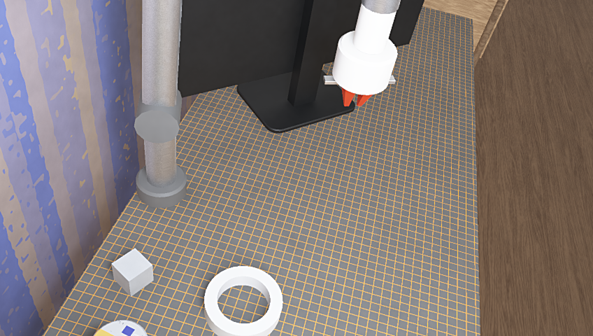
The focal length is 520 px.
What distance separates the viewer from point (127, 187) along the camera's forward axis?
132.7 centimetres

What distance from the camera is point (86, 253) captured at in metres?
1.19

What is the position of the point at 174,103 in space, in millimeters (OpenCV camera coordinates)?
(-175, -92, 746)

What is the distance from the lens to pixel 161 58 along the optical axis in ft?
2.21

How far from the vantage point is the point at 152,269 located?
0.75 meters

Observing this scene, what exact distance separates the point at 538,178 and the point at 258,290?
2070 millimetres

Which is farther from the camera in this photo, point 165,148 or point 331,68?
point 331,68

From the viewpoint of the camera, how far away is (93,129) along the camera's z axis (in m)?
1.05

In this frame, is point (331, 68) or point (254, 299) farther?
point (331, 68)

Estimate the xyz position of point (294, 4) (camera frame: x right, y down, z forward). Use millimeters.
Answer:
(-3, -294, 939)

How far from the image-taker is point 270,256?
827 millimetres

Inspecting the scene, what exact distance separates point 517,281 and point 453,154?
1.17 meters

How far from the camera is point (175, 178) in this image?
0.86 meters

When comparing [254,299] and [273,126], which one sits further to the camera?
[273,126]

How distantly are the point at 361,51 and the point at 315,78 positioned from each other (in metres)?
0.37

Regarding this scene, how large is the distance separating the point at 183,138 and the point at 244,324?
408mm

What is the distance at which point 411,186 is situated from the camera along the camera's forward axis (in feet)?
3.24
